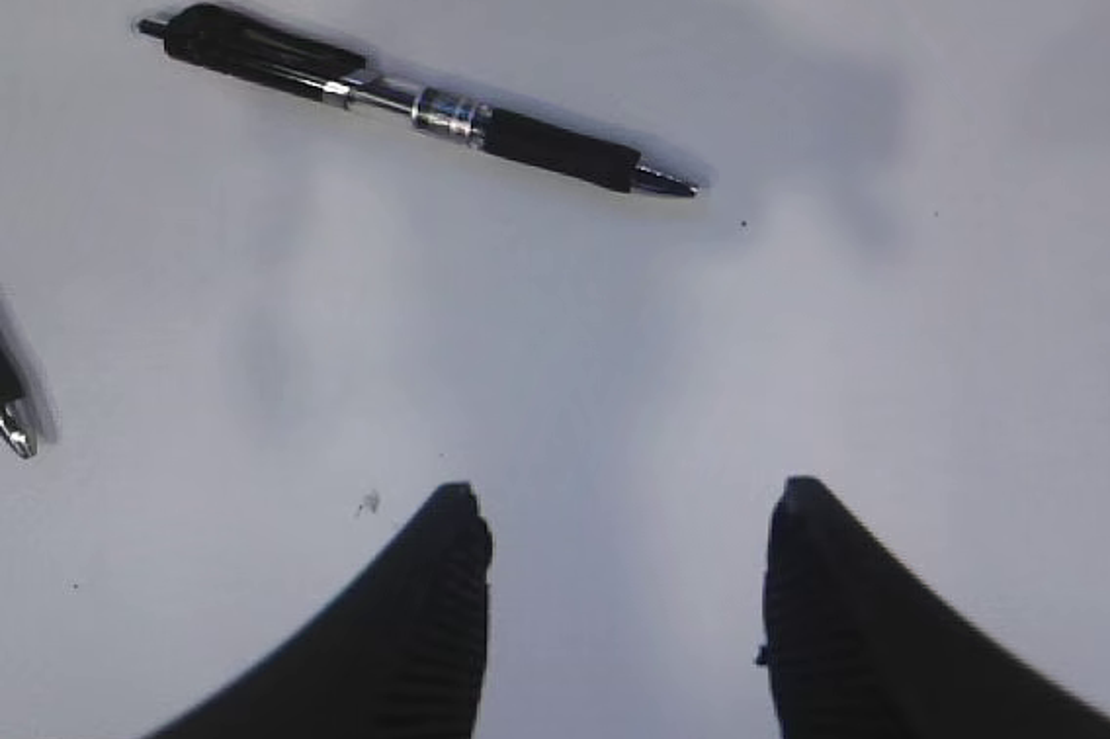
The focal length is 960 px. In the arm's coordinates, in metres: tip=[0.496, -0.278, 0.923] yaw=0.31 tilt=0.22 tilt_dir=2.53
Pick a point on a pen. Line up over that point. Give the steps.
Pen: at (210, 36)
Where the gripper would land: (679, 280)
Gap right in the picture ≈ -0.119 m
Gap up in the picture ≈ 0.060 m
Picture right, in the arm's axes = (cos(yaw), sin(yaw)) = (cos(0.31), sin(0.31)) = (0.952, 0.305)
Picture up, in the arm's axes = (-sin(yaw), cos(yaw)) = (-0.305, 0.952)
Move = gap right × picture right + gap up × picture up = -0.119 × (0.952, 0.305) + 0.060 × (-0.305, 0.952) = (-0.132, 0.021) m
New position = tip + move = (0.496, -0.278) + (-0.132, 0.021) = (0.364, -0.257) m
Length of the move = √((-0.132)² + 0.021²) = 0.134 m
Lined up before the move (within 0.02 m)? 0.134 ≥ 0.02, so no
